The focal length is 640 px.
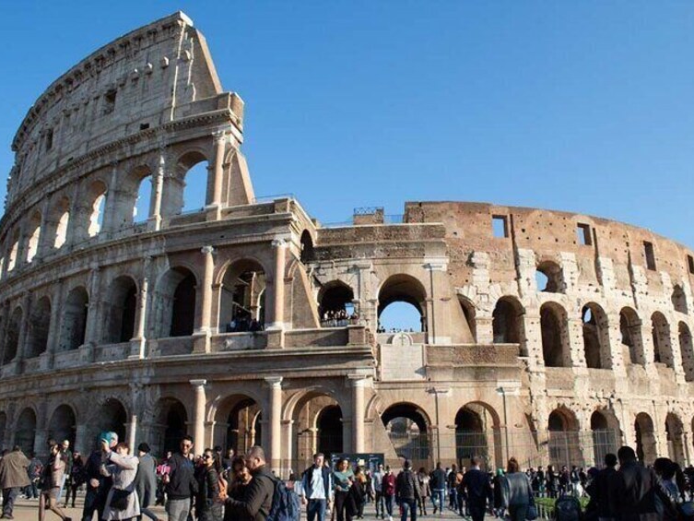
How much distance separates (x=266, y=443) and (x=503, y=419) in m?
7.90

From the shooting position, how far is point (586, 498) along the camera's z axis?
50.0 ft

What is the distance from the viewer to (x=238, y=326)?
2128 cm

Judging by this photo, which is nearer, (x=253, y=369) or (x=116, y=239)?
(x=253, y=369)

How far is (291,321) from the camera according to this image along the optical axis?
20.1 metres

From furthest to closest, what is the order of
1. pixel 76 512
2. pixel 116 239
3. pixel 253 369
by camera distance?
pixel 116 239 → pixel 253 369 → pixel 76 512

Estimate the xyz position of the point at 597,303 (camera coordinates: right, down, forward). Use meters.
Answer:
(10.45, 1.81, 26.61)

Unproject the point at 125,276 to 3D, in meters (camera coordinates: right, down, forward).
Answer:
(-7.83, 0.56, 22.76)

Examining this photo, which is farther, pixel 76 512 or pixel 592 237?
pixel 592 237

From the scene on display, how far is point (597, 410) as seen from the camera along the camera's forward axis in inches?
992

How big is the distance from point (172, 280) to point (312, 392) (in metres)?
6.76

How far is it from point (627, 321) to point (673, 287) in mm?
3456

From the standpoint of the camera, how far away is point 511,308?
87.8ft

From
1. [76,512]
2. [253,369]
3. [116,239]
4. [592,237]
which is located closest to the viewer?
[76,512]

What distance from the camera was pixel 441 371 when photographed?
21.5 meters

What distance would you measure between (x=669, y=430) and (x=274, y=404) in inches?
742

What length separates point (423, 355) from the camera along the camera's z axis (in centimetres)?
2163

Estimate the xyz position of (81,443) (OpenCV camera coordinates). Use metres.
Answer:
(-8.81, 6.06, 21.36)

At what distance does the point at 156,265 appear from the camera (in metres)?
22.1

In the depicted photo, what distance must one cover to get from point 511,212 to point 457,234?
110 inches

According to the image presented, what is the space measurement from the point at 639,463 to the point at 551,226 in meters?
22.2

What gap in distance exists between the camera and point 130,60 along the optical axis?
26.5 m

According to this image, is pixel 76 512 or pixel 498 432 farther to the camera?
pixel 498 432
